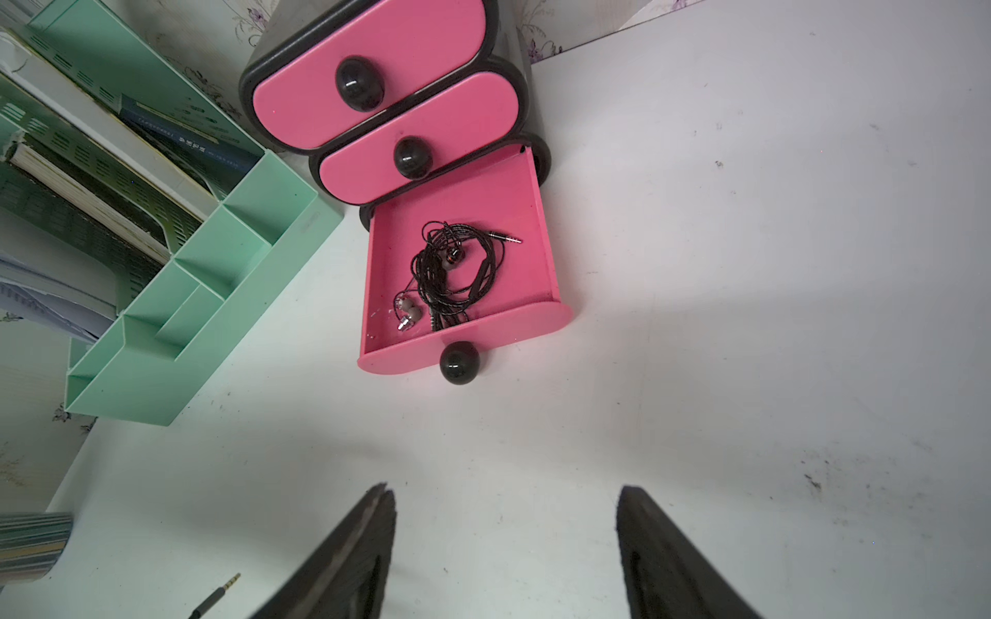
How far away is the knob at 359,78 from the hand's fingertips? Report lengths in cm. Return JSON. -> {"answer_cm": 24.4}
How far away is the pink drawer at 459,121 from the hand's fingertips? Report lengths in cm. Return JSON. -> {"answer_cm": 25.7}
